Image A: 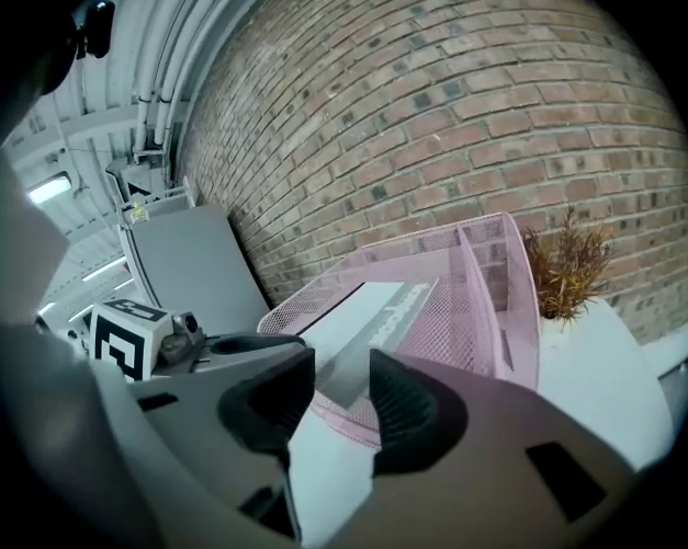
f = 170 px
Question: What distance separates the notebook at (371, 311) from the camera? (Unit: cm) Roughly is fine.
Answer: about 21 cm

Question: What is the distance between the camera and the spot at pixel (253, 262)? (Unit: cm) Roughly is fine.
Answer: about 91 cm

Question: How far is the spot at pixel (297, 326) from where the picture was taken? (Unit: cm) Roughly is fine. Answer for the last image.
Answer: about 22 cm

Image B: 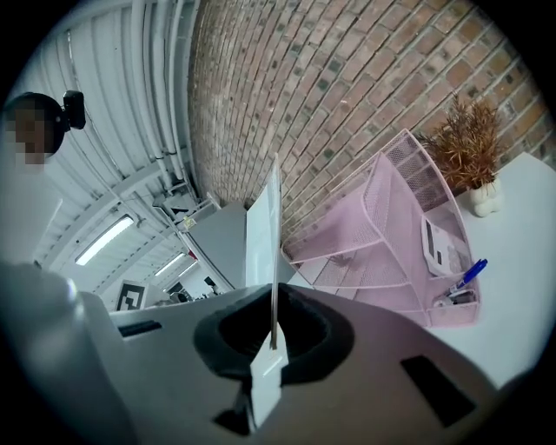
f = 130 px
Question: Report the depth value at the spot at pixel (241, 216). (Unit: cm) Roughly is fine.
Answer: about 105 cm

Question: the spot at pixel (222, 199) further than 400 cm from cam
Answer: no

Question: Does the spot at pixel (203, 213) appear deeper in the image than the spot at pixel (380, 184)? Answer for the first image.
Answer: yes

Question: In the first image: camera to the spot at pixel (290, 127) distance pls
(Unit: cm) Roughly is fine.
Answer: about 43 cm

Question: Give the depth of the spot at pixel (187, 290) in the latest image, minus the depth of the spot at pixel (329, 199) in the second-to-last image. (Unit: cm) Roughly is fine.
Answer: 326 cm

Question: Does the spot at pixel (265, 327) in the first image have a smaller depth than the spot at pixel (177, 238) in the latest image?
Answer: yes

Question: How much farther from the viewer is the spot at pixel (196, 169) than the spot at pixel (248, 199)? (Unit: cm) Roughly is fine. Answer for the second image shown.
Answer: about 50 cm

